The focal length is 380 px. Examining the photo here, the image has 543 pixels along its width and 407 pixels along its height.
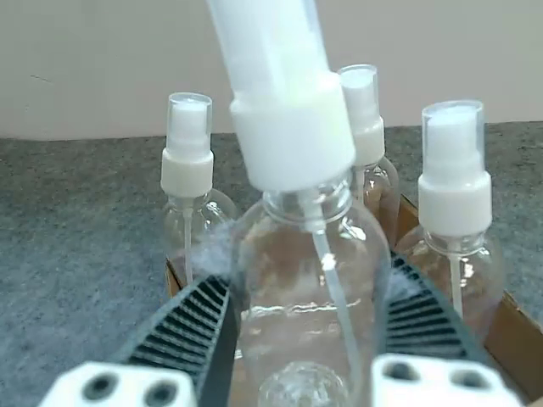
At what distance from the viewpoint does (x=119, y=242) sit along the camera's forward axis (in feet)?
1.024

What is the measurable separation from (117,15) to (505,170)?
36.9 cm

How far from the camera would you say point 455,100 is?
0.358 metres

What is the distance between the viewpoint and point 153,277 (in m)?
0.278

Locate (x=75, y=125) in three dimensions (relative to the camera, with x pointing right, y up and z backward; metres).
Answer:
(-0.227, 0.090, -0.448)

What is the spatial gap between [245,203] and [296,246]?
226mm

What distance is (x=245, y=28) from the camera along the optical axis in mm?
86

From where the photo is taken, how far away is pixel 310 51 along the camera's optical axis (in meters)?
0.089

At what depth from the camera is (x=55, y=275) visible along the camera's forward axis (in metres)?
0.293

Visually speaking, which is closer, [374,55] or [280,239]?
[280,239]

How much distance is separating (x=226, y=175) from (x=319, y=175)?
27.1 centimetres

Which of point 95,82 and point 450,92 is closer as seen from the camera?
point 450,92

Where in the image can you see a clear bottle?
(297,281)

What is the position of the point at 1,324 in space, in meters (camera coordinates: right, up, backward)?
(-0.187, -0.084, -0.264)

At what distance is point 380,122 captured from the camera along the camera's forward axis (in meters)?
0.168

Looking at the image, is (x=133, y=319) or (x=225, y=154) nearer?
(x=133, y=319)

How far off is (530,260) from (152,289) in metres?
0.252

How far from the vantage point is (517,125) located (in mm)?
355
